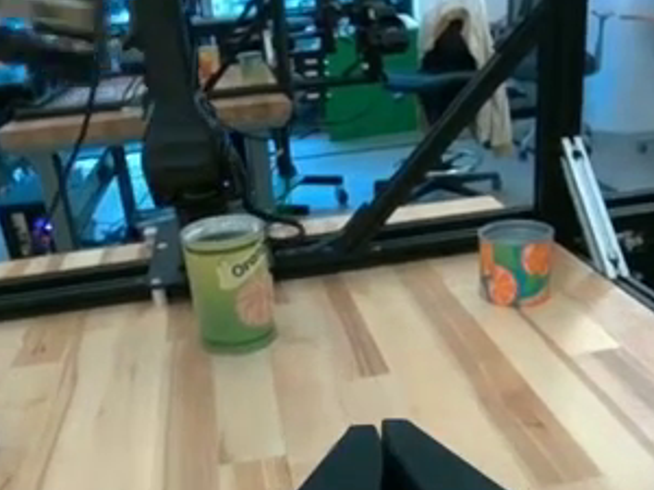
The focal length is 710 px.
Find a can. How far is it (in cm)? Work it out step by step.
Position in the image: (223, 238)
Opposite edges: (220, 215), (241, 351)
Size in pixels = sqrt((241 - 220)^2 + (351 - 215)^2) = 138 px
Real size ≈ 11.4 cm
Depth = focal length * real size / size in pixels = 710 * 11.4 / 138 = 58.7 cm
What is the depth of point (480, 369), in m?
0.531
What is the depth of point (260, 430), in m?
0.485
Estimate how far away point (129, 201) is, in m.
3.025
